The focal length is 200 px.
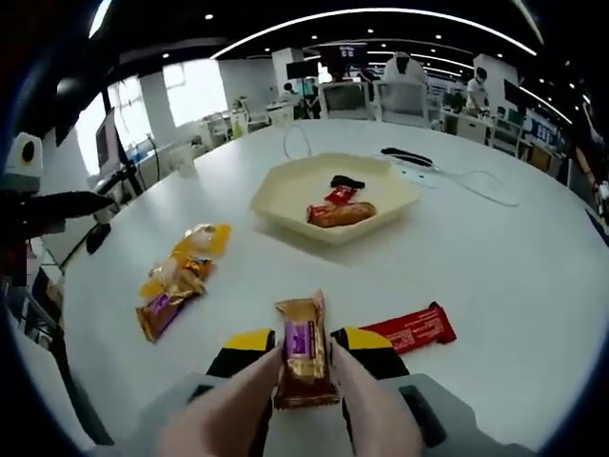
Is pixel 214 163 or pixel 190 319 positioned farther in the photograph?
pixel 214 163

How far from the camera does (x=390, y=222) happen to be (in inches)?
8.71

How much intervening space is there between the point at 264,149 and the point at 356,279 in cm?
48.4

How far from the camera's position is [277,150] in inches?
19.42

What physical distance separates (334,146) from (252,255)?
384 mm

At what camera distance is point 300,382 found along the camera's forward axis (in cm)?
8.4

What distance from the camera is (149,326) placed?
13.3 centimetres

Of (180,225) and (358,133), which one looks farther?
(358,133)

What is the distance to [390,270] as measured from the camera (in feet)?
0.56

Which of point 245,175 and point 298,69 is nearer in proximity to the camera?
point 245,175

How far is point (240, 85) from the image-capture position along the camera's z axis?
420.7 centimetres

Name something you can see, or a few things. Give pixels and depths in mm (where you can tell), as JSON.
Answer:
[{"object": "red bar", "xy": [411, 329], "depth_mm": 114}, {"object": "cream hexagonal container", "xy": [333, 195], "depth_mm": 244}, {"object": "brown-wrapped snack bar", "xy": [304, 352], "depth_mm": 101}, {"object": "white table", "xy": [495, 257]}]

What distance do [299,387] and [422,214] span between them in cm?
23.3

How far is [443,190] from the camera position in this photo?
0.27 metres

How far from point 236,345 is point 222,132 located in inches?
179.76

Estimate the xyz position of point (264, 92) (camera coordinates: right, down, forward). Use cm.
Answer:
(-130.8, -432.7, 486.0)

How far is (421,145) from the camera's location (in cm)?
45.7

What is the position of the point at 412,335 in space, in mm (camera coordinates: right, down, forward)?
(71, 67, 111)
